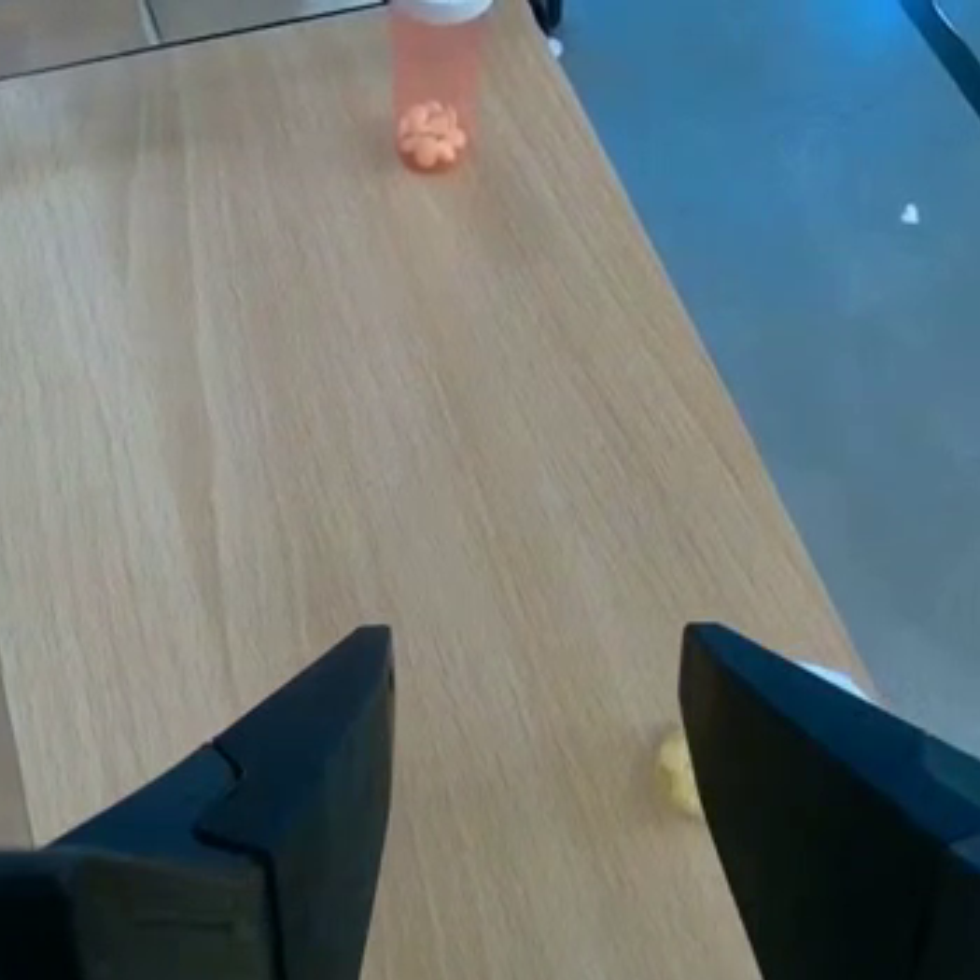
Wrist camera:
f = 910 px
Q1. Which way, and how far, should the hand shift sideways to be centered on the pink bottle located at <435, 57> in inches?
A1. 0.7in left

Q2. What forward advance puts the fingertips level with the pink bottle located at <435, 57> in inches?
A2. 6.7in

Q3. For the gripper to line up with the pink bottle located at <435, 57>, what vertical move in the gripper's frame is needed in inches?
A3. 3.2in up

